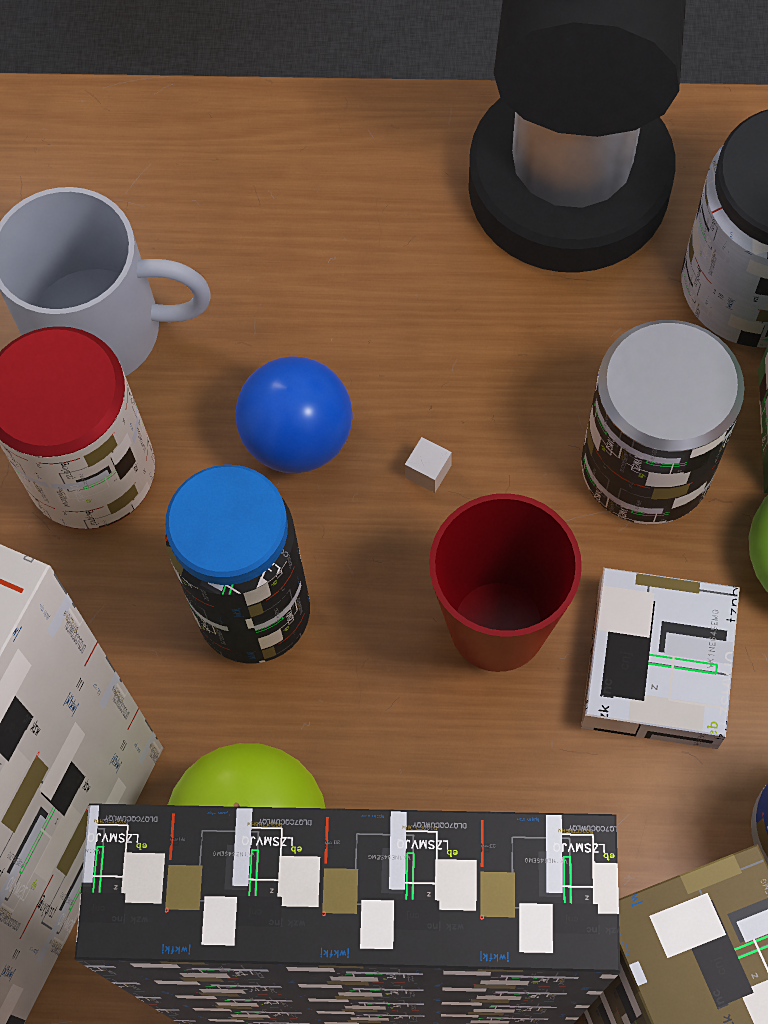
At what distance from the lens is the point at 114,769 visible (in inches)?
32.28

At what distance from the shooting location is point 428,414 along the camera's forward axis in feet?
3.161

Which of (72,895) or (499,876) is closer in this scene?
(499,876)

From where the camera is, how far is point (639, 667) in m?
0.875

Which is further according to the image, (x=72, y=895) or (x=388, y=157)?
(x=388, y=157)

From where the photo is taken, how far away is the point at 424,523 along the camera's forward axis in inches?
36.96

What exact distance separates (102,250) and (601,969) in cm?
56.2

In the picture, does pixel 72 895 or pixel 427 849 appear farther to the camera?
pixel 72 895

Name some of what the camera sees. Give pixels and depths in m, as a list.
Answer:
- can [660,420]: 0.838 m

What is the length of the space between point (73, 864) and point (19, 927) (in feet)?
0.170

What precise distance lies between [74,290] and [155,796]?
1.017 feet

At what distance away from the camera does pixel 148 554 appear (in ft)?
3.071

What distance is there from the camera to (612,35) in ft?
2.628

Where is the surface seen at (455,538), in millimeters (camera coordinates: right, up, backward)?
(36, -13, -851)

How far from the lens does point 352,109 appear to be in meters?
1.043

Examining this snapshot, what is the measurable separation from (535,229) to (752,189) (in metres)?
0.141

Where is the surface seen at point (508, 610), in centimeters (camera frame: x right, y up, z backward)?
(6.8, -5.4, -91.4)

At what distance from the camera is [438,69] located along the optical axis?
79.88 inches
